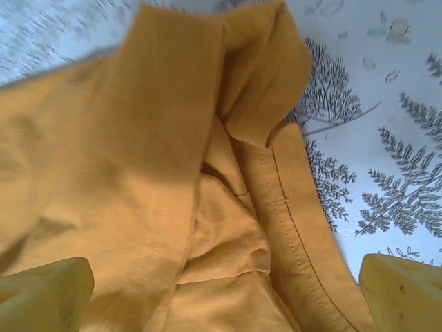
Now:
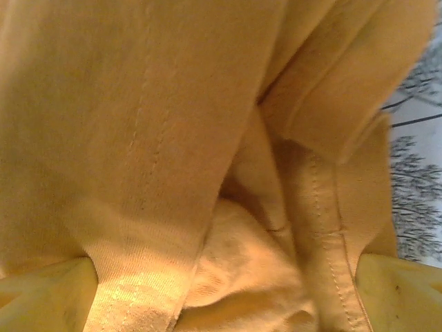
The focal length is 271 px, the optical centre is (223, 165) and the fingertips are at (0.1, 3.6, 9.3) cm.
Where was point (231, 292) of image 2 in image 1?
[217, 244]
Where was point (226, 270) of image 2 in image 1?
[212, 222]
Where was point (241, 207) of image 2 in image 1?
[216, 178]
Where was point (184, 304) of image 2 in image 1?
[189, 256]
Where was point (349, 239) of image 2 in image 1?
[291, 205]
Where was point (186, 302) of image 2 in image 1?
[189, 255]
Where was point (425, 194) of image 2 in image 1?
[328, 176]
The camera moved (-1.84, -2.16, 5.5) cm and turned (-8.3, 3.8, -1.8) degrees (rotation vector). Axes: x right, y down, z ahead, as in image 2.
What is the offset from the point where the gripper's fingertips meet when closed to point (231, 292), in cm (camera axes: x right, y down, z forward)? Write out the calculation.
Match in image 1: (217, 244)
Lens distortion: small
Without the rotation = (217, 244) rotated by (8.3, -3.8, 1.8) degrees = (198, 203)
Disparity in y = 203 − 292 = -89 px
Pixels from centre = 203 − 165 = 38 px
Depth = (focal length × move down − pixels from centre × move ahead) ÷ disparity = (271 × (-2.16) − 38 × 5.5) ÷ (-89) = (-585.36 − 209) ÷ (-89) = -794.36 ÷ (-89) = 8.9 cm
Right of the camera = (x − centre x) × depth ÷ focal length = (231 − 223) × 8.9 ÷ 271 = 0.3 cm
Down from the camera = (y − centre y) × depth ÷ focal length = (292 − 165) × 8.9 ÷ 271 = 4.2 cm
Offset = (right, down, depth) − fingertips = (0.3, 4.2, 8.9) − (0.1, 3.6, 9.3) = (0.2, 0.6, -0.4) cm
Between the fingers? yes
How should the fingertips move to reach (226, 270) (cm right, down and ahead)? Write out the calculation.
Match in image 1: (212, 222)
Lens distortion: small
Without the rotation = (212, 222) rotated by (8.3, -3.8, 1.8) degrees = (193, 181)
Disparity in y = 181 − 270 = -89 px
Pixels from centre = 181 − 165 = 16 px
Depth = (focal length × move down − pixels from centre × move ahead) ÷ disparity = (271 × (-2.16) − 16 × 5.5) ÷ (-89) = (-585.36 − 88) ÷ (-89) = -673.36 ÷ (-89) = 7.6 cm
Right of the camera = (x − centre x) × depth ÷ focal length = (226 − 223) × 7.6 ÷ 271 = 0.1 cm
Down from the camera = (y − centre y) × depth ÷ focal length = (270 − 165) × 7.6 ÷ 271 = 2.9 cm
Offset = (right, down, depth) − fingertips = (0.1, 2.9, 7.6) − (0.1, 3.6, 9.3) = (0.0, -0.7, -1.7) cm
Between the fingers? maybe
